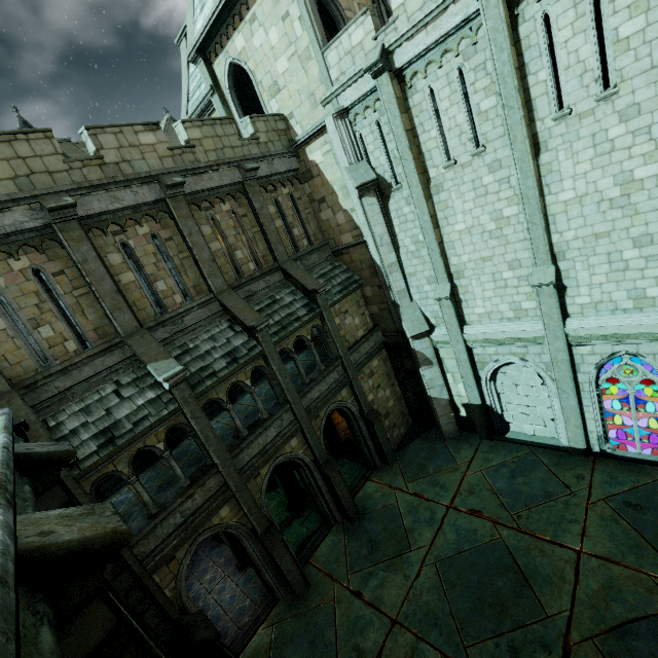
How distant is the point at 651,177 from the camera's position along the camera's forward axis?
8.43m

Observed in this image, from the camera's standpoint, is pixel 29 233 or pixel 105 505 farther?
pixel 29 233

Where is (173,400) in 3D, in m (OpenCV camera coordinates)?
(-4.49, 2.06, 9.48)

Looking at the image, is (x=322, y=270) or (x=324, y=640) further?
(x=322, y=270)

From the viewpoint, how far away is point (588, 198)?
938 centimetres

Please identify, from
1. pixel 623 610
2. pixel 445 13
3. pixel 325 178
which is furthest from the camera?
pixel 325 178

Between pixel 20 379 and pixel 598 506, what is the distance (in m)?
17.2

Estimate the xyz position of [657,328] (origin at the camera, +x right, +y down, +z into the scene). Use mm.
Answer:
(9314, -15, 9328)

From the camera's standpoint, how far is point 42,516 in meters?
2.77

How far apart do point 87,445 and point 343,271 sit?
37.5 ft

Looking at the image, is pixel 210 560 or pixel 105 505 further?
pixel 210 560

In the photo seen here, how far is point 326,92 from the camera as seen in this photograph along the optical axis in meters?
12.7

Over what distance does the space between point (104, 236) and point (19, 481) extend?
7603mm

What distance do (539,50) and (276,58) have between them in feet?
31.7

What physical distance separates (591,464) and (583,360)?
13.5 ft

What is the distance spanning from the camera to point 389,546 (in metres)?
12.1

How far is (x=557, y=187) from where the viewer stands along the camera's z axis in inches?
383

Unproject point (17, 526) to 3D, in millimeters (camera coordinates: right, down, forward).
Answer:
(-2424, 1543, 2564)

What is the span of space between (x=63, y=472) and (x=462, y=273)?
1342 cm

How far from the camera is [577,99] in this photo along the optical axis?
8711 mm

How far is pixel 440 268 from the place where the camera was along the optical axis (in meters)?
12.8

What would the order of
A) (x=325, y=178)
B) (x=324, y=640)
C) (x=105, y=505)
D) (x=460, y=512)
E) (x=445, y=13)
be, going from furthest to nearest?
(x=325, y=178)
(x=460, y=512)
(x=324, y=640)
(x=445, y=13)
(x=105, y=505)

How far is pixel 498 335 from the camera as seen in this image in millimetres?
12383
